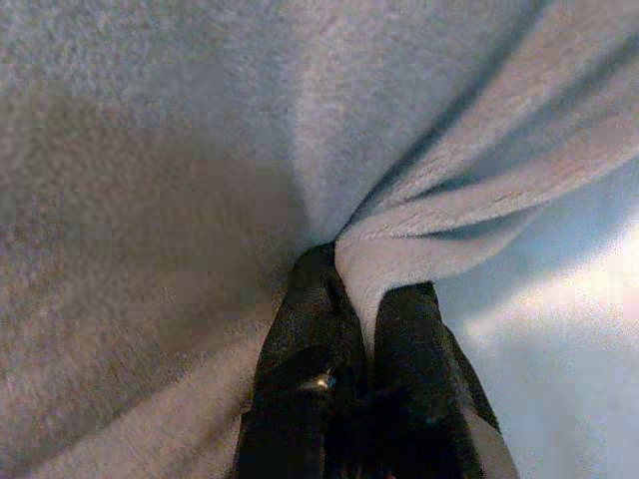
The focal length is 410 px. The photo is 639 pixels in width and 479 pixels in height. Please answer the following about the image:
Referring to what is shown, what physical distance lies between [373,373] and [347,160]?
3.6 cm

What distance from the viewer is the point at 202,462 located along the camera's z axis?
0.07 metres

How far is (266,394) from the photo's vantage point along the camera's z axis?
6.4 cm

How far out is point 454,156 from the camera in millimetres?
68

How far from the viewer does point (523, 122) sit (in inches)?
2.42

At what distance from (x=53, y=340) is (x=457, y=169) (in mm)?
71

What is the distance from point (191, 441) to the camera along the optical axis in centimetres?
7.3

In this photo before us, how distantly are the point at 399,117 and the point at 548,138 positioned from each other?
2.4cm

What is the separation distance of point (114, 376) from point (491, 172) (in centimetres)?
7.6

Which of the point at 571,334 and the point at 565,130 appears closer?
the point at 565,130

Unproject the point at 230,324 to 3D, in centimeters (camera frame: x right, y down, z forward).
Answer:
(-1.8, 1.7, 8.0)

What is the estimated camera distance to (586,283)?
0.09m

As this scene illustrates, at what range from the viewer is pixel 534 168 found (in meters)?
0.07

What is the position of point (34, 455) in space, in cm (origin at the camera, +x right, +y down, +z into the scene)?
(-4.6, 3.6, 6.6)

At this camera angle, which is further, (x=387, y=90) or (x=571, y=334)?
(x=571, y=334)

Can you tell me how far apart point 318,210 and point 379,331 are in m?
0.02

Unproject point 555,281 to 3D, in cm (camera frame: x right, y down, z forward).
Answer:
(5.8, 1.1, 10.0)

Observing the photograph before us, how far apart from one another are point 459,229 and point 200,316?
5.2 centimetres

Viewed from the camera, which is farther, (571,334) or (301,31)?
(571,334)

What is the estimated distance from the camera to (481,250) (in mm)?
73

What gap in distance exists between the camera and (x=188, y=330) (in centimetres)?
7.7
